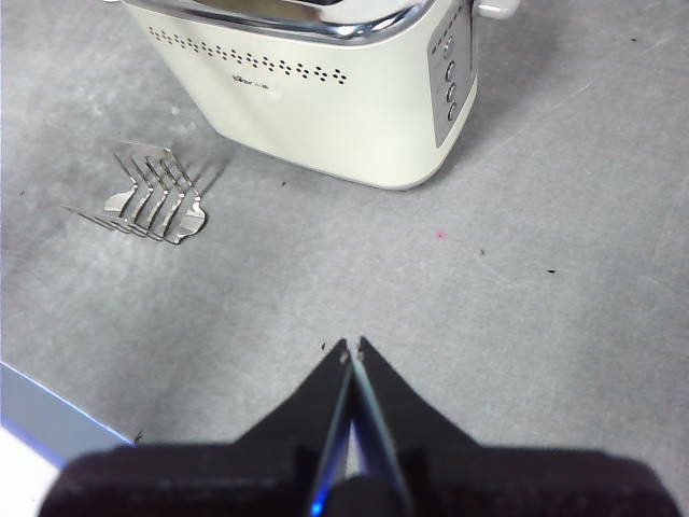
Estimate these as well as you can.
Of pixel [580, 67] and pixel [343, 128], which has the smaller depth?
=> Pixel [343, 128].
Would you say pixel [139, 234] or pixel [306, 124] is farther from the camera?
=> Pixel [139, 234].
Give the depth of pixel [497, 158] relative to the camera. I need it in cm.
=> 42.5 cm.
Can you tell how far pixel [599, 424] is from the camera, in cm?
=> 32.5 cm.
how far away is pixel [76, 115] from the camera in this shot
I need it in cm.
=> 57.0 cm.
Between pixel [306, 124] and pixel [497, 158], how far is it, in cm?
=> 17.1 cm.
